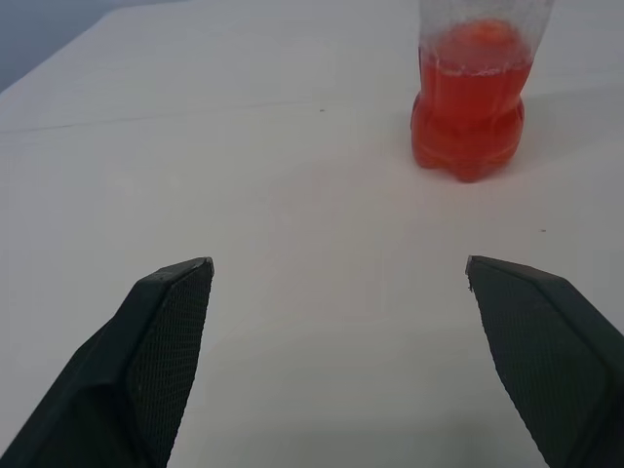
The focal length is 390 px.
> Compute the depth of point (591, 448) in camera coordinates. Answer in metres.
Approx. 0.061 metres.
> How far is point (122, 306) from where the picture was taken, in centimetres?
Approx. 7.0 centimetres.
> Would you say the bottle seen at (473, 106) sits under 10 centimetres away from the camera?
Nope.
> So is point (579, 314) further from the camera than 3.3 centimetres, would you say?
Yep.
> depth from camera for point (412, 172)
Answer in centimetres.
Approx. 23.4 centimetres.
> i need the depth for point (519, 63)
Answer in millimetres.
Approx. 181 millimetres.
